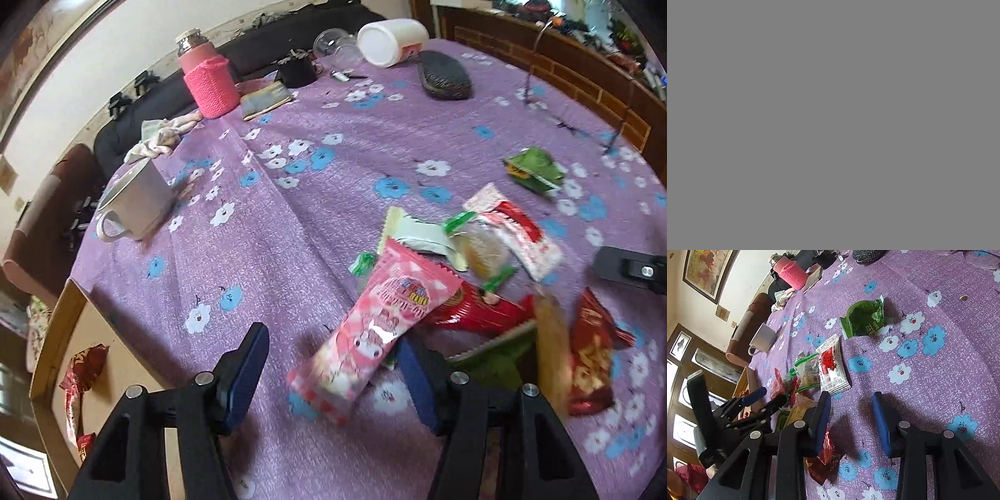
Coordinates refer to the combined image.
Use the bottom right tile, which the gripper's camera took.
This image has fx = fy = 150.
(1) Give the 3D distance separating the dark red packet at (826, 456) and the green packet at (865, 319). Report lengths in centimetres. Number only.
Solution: 14.1
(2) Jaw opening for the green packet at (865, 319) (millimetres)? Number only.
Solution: 48
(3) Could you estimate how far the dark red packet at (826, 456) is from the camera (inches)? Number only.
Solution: 4.4
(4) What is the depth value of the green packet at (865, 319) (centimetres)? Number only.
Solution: 15.6
